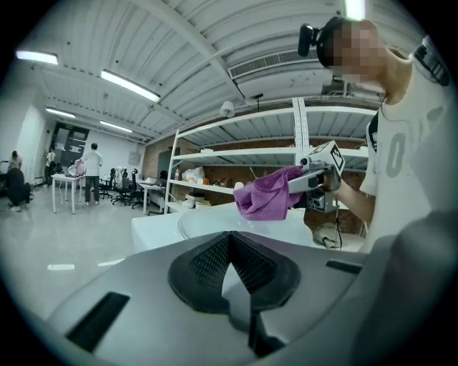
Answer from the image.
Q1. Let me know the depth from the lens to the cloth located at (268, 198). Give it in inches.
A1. That's 6.4 inches.

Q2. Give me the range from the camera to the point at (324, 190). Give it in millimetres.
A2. Approximately 202 millimetres.

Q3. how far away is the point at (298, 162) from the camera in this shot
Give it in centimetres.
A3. Somewhere near 80.0 centimetres.

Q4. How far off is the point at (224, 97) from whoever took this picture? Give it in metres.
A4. The depth is 2.032 metres.

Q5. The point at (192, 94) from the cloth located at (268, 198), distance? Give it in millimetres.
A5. Approximately 2773 millimetres.

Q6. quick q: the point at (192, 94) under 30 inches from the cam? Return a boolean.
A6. False

